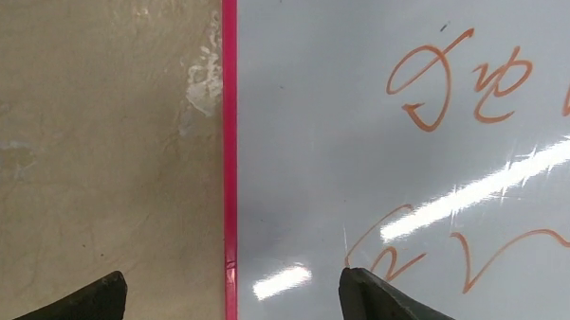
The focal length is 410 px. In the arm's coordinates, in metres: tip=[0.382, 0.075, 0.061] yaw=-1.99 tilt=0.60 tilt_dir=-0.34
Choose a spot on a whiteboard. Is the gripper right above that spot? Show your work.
Whiteboard: pixel (449, 131)
Spot straight below the gripper: (248, 238)
Error right in the image ~ 0.086 m
Error up in the image ~ 0.050 m
Image right, in the arm's axes = (cos(yaw), sin(yaw)) = (cos(-1.99), sin(-1.99)) = (-0.407, -0.913)
Image up, in the arm's axes = (-sin(yaw), cos(yaw)) = (0.913, -0.407)
Move = error right * image right + error up * image up = 0.086 * (-0.407, -0.913) + 0.050 * (0.913, -0.407) = (0.011, -0.099) m
New position = tip + move = (0.382, 0.075) + (0.011, -0.099) = (0.393, -0.024) m
Distance to move = sqrt(0.011**2 + (-0.099)**2) = 0.100 m
Lined up (within 0.02 m)? 0.100 >= 0.02, so no
